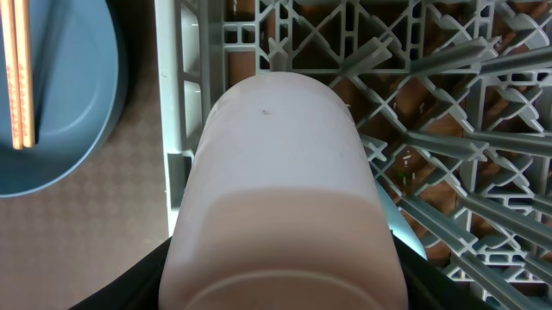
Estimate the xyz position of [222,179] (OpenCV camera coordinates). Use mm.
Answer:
(-14, 7, 75)

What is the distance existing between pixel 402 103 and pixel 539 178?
12.3 centimetres

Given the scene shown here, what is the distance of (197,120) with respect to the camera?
177 mm

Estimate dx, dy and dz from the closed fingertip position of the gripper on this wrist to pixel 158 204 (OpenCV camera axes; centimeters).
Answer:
(-10.4, 1.1, 15.7)

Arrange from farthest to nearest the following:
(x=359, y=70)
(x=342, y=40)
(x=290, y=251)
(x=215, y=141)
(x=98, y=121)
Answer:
(x=98, y=121), (x=342, y=40), (x=359, y=70), (x=215, y=141), (x=290, y=251)

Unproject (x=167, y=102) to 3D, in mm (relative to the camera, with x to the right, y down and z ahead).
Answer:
(-53, -26, 140)

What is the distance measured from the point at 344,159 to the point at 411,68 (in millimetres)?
167

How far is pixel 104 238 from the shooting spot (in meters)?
0.26

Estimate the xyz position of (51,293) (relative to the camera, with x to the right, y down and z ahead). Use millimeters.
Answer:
(-216, 136, 270)

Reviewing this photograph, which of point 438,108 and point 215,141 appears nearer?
point 215,141

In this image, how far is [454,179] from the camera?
0.22m

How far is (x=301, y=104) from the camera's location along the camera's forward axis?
96 mm

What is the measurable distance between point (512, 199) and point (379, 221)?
23.2cm

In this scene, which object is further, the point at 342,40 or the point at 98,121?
the point at 98,121

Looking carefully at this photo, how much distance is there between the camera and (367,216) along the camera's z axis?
7.1 centimetres

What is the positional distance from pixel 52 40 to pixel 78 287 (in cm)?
22.6

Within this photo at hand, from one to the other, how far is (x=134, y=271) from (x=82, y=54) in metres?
0.23

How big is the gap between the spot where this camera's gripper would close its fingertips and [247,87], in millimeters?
63

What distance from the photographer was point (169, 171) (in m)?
0.15

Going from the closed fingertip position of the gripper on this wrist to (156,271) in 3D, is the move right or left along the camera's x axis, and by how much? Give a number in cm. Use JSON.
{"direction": "left", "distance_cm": 3.3}

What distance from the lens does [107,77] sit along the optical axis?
23.0 cm

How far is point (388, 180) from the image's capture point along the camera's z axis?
22.1 cm

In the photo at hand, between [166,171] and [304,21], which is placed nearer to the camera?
[166,171]

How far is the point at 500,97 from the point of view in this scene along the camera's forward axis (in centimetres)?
21.7

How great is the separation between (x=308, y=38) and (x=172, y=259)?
0.18 meters

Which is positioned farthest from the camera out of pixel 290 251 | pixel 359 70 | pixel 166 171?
pixel 359 70

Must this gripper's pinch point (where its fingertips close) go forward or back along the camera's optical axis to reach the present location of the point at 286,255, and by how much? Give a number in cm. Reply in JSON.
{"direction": "back", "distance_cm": 3.4}
